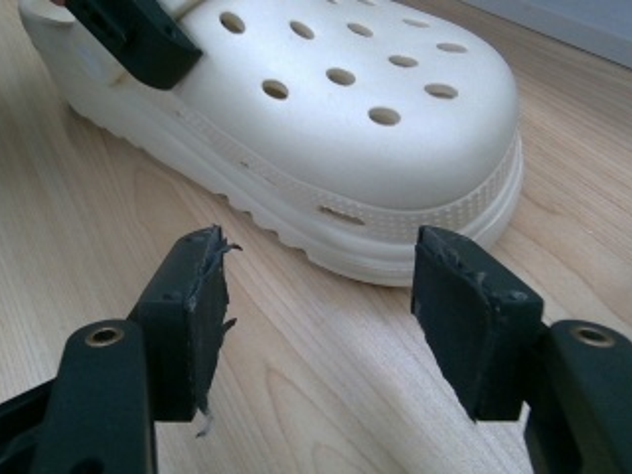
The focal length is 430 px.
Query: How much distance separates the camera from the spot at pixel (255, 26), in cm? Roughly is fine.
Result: 14 centimetres
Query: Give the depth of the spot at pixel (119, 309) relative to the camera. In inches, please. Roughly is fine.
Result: 7 inches
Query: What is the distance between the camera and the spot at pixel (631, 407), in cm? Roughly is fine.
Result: 6 centimetres
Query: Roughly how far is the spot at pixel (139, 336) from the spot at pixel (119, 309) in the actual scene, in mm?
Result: 127 millimetres
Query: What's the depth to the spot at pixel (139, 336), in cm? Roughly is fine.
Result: 7 centimetres
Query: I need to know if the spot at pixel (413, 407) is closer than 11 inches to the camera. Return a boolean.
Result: true
